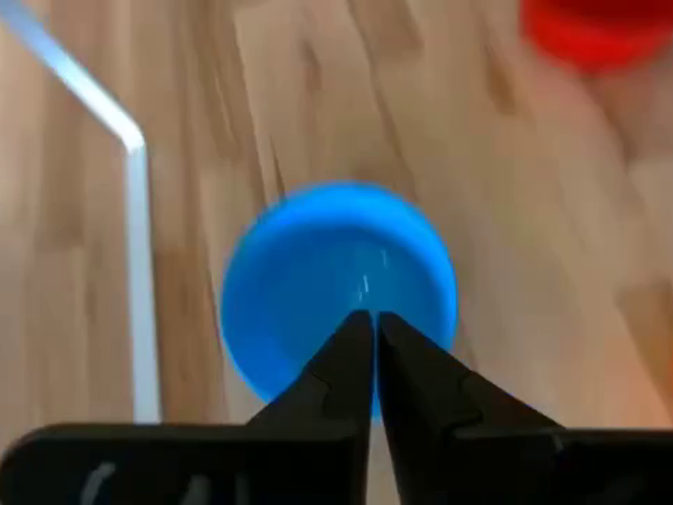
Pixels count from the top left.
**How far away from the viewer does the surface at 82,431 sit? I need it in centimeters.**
approximately 3.4 centimeters

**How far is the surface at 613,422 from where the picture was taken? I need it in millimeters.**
approximately 224 millimeters

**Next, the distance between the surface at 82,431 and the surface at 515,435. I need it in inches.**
approximately 1.5 inches

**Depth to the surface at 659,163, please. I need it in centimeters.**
approximately 26.3 centimeters

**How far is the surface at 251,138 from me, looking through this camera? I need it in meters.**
approximately 0.313 meters

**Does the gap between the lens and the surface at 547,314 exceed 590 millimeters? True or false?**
false

